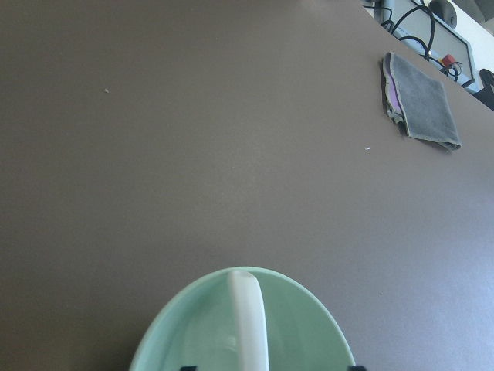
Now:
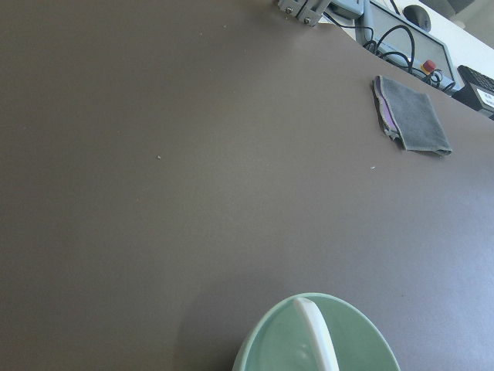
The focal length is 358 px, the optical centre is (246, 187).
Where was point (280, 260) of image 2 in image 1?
[238, 231]
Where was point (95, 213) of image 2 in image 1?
[9, 140]
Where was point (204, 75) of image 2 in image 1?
[183, 13]
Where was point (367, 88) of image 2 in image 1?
[374, 65]
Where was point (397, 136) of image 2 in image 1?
[401, 120]
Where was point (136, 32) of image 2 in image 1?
out of view
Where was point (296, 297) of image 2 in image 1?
[234, 270]
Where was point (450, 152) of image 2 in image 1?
[459, 147]
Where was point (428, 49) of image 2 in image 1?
[450, 44]
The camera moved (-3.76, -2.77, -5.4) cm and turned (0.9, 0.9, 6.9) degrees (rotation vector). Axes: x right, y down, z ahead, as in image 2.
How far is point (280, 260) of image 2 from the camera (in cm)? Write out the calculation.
Match in image 1: (238, 231)
Lens distortion: small
Corrected for the turn = (238, 231) rotated by (-0.9, -0.9, -6.9) degrees = (238, 238)
Shift in x = 238 - 280 = -42 px
Pixels from centre = 238 - 246 = -8 px
Depth = (focal length * move right - pixels from centre * move ahead) / shift = (358 * (-3.76) - (-8) * (-5.4)) / (-42) = (-1346.08 - 43.2) / (-42) = -1389.28 / (-42) = 33.1 cm
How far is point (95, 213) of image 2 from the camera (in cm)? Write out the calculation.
Match in image 1: (9, 140)
Lens distortion: small
Corrected for the turn = (9, 140) rotated by (-0.9, -0.9, -6.9) degrees = (-2, 175)
Shift in x = -2 - 95 = -97 px
Pixels from centre = -2 - 246 = -248 px
Depth = (focal length * move right - pixels from centre * move ahead) / shift = (358 * (-3.76) - (-248) * (-5.4)) / (-97) = (-1346.08 - 1339.2) / (-97) = -2685.28 / (-97) = 27.7 cm
